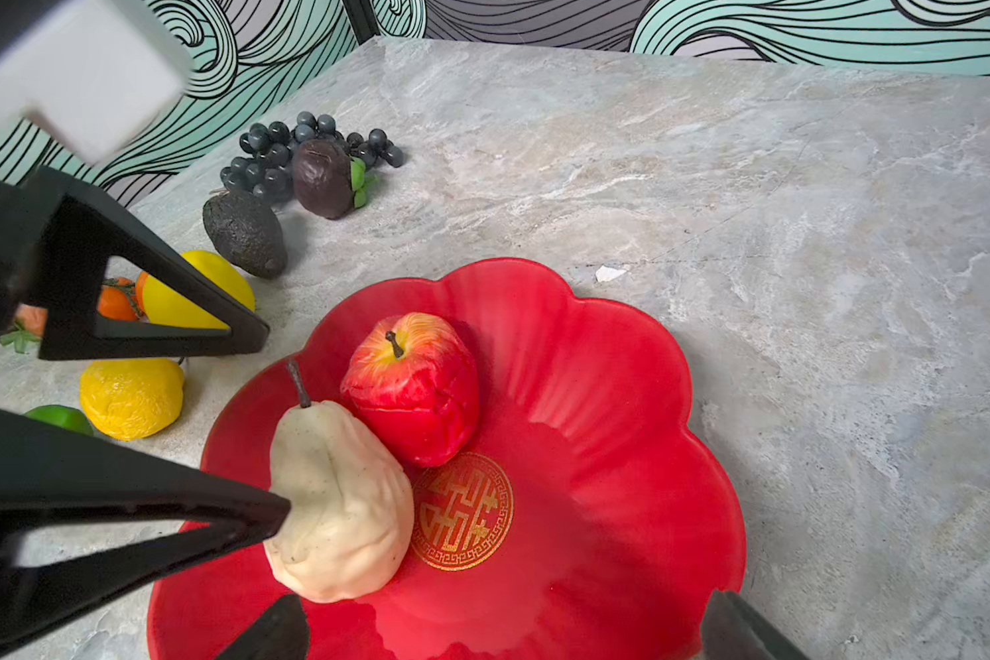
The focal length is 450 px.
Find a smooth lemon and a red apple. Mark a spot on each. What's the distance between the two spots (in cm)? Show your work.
Smooth lemon: pixel (129, 391), depth ~ 28.4 cm
Red apple: pixel (408, 385), depth ~ 20.8 cm
Difference in the image plane ~ 19.4 cm
Depth difference = 28.4 - 20.8 = 7.6 cm
Straight-line distance = sqrt(difference in the image plane**2 + depth difference**2) = sqrt(19.4**2 + 7.6**2) = 20.8 cm
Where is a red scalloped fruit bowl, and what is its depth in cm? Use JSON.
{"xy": [505, 656], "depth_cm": 19.5}
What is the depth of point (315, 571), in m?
0.184
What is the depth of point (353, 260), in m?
0.387
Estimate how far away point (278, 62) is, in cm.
65.7
